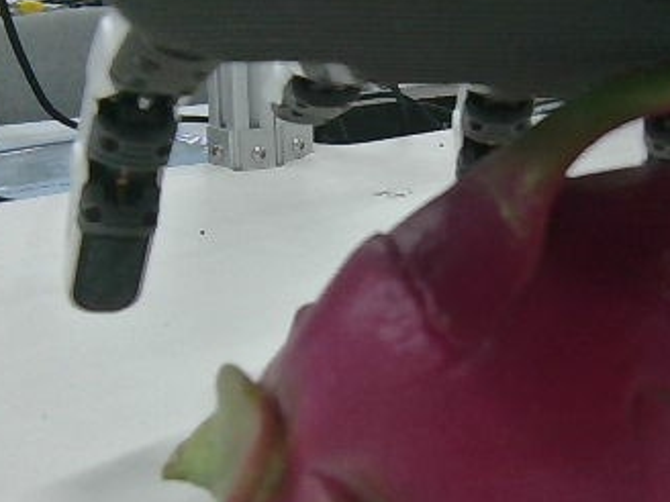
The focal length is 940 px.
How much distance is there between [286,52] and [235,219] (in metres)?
0.40

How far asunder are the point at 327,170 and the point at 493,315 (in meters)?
0.50

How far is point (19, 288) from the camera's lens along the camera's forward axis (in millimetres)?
396

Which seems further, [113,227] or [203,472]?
[113,227]

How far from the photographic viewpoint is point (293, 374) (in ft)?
0.41

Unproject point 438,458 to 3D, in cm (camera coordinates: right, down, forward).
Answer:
(1.2, 2.4, 10.7)

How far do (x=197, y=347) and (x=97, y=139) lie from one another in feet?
0.54

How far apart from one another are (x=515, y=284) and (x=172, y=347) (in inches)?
9.49

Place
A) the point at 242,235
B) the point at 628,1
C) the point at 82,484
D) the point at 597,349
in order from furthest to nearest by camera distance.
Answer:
the point at 242,235
the point at 82,484
the point at 597,349
the point at 628,1

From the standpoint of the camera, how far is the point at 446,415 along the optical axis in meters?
0.11

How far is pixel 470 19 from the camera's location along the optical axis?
9.4cm

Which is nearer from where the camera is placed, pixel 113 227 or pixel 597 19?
pixel 597 19

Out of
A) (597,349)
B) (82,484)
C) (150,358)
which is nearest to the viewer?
(597,349)

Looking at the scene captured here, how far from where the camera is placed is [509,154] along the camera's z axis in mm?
115

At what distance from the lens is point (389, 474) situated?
0.359 ft

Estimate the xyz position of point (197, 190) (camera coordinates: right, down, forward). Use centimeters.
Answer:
(-7.9, -3.4, 55.4)

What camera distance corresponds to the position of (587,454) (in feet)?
0.34

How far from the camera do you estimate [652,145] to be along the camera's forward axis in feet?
0.62

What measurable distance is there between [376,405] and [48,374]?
0.23m

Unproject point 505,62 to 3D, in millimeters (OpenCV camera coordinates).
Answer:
(18, -20, 102)

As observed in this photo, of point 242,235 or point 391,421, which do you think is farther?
point 242,235

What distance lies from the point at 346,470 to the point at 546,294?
0.105ft

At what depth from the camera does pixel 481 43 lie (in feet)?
0.32
